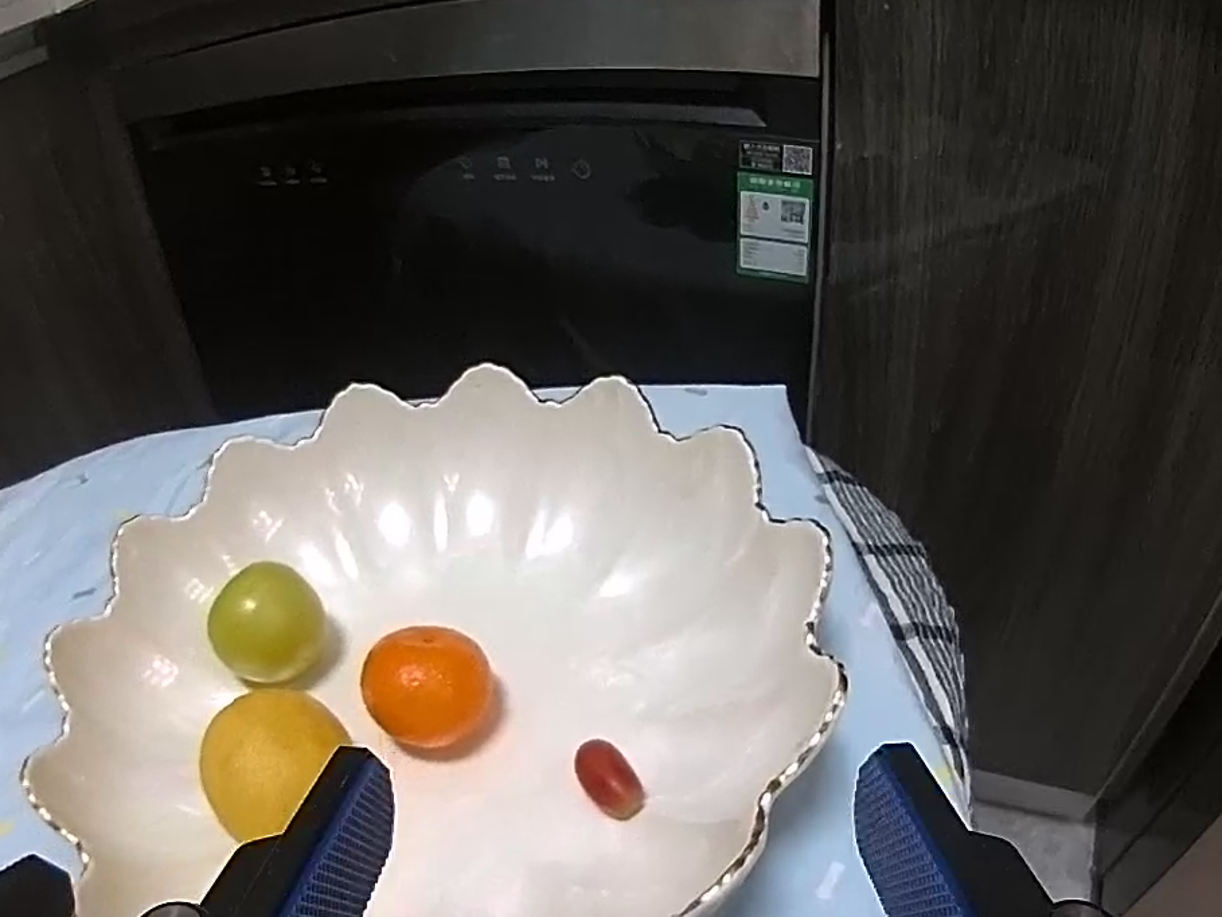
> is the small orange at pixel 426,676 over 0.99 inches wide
yes
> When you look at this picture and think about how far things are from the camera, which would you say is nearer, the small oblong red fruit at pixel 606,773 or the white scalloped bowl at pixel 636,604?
the small oblong red fruit
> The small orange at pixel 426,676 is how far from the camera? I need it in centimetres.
approximately 27.2 centimetres
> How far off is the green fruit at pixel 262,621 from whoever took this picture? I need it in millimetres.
approximately 293 millimetres
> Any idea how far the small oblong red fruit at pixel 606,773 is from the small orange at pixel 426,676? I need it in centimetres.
approximately 6.8 centimetres
